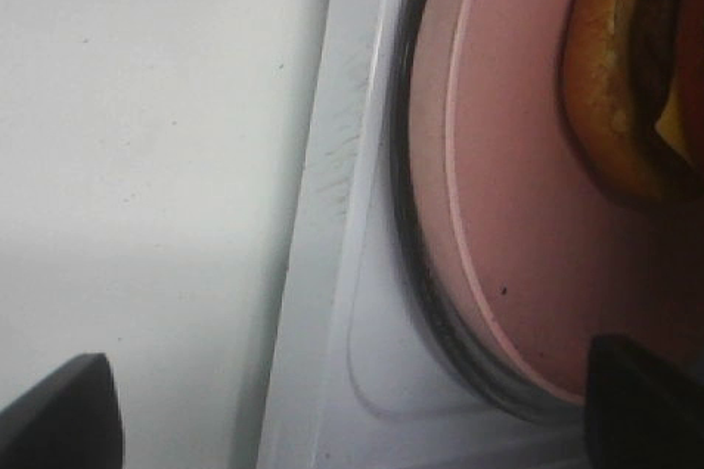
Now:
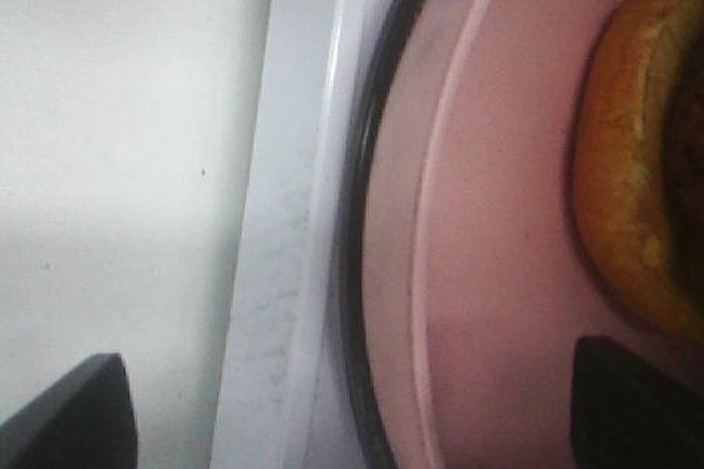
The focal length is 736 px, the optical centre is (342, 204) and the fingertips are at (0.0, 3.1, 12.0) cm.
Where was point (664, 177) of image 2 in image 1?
[629, 62]
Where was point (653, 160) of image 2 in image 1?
[621, 49]
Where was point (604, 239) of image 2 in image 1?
[584, 111]
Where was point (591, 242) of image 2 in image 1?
[574, 116]
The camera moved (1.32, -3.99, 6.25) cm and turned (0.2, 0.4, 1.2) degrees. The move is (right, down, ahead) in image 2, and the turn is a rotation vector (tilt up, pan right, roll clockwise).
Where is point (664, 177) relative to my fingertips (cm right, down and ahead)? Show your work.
In image 1: (629, 62)
Lens distortion: small
Without the rotation = (629, 62) rotated by (-0.2, -0.4, -1.2) degrees = (620, 59)
Disparity in y = 59 - 177 = -118 px
Pixels from centre = 59 - 204 = -145 px
Depth = (focal length · move down - pixels from centre · move ahead) / disparity = (736 · (-3.99) - (-145) · 6.25) / (-118) = (-2936.64 - (-906.25)) / (-118) = -2030.39 / (-118) = 17.2 cm
Right of the camera = (x - centre x) · depth / focal length = (664 - 342) · 17.2 / 736 = 7.5 cm
Down from the camera = (y - centre y) · depth / focal length = (177 - 204) · 17.2 / 736 = -0.6 cm
Offset = (right, down, depth) - fingertips = (7.5, -0.6, 17.2) - (0.0, 3.1, 12.0) = (7.5, -3.7, 5.2) cm
Would closing now pinch that exact spot? no
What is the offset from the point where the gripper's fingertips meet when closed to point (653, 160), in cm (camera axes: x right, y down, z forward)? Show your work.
In image 1: (621, 49)
Lens distortion: small
Without the rotation = (621, 49) rotated by (-0.2, -0.4, -1.2) degrees = (612, 46)
Disparity in y = 46 - 160 = -114 px
Pixels from centre = 46 - 204 = -158 px
Depth = (focal length · move down - pixels from centre · move ahead) / disparity = (736 · (-3.99) - (-158) · 6.25) / (-114) = (-2936.64 - (-987.5)) / (-114) = -1949.14 / (-114) = 17.1 cm
Right of the camera = (x - centre x) · depth / focal length = (653 - 342) · 17.1 / 736 = 7.2 cm
Down from the camera = (y - centre y) · depth / focal length = (160 - 204) · 17.1 / 736 = -1.0 cm
Offset = (right, down, depth) - fingertips = (7.2, -1.0, 17.1) - (0.0, 3.1, 12.0) = (7.2, -4.1, 5.1) cm
Would closing now pinch that exact spot? no
